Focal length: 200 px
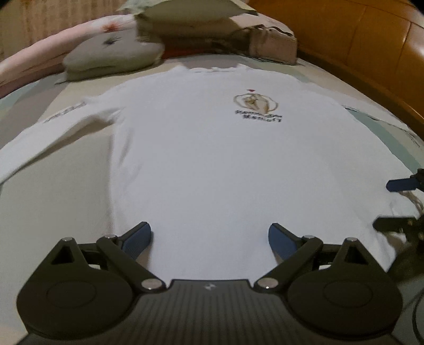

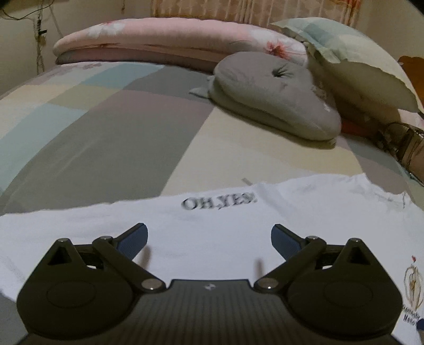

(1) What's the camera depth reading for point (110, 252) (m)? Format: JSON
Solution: {"answer_m": 0.079}
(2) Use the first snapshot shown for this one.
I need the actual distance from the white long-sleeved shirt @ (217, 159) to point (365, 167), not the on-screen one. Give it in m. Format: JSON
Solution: {"answer_m": 0.217}
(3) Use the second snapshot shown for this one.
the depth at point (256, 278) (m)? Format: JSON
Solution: {"answer_m": 0.163}
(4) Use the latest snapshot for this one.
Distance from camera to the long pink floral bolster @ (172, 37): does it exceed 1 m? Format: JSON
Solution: {"answer": false}
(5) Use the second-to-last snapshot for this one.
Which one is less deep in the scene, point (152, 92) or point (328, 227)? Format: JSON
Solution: {"answer": "point (328, 227)"}
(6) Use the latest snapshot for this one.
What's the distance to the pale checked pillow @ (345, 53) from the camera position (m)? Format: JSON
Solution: {"answer_m": 0.292}
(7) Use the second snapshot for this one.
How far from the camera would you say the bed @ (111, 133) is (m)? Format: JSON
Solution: {"answer_m": 0.288}
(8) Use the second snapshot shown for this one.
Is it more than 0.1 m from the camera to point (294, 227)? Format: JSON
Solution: {"answer": true}
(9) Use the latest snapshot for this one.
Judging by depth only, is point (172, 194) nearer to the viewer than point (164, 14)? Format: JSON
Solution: {"answer": true}
